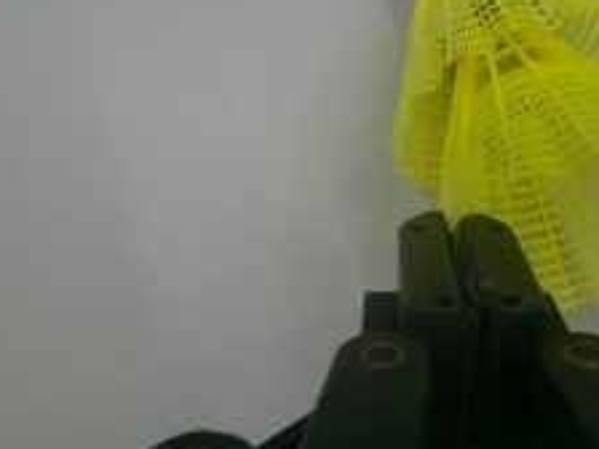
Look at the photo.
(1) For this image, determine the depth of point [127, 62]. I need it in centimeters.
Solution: 16.6 cm
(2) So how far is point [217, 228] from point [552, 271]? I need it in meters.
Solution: 0.085 m
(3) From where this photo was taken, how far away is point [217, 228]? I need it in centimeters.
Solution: 15.5 cm
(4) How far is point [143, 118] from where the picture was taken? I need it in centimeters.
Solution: 16.3 cm
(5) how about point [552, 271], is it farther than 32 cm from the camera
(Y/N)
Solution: N
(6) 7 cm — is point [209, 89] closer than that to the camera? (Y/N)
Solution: N
